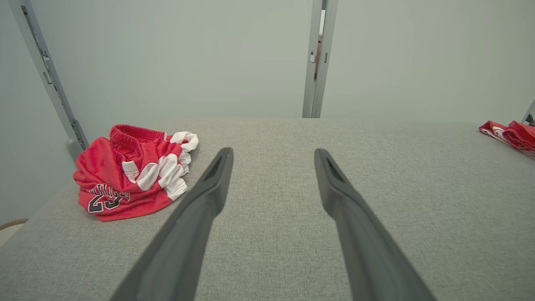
For the garment at column 132, row 165, the width is 14.8 centimeters.
Relative to the camera, the garment at column 132, row 165 sits at a depth of 25.8 centimeters.
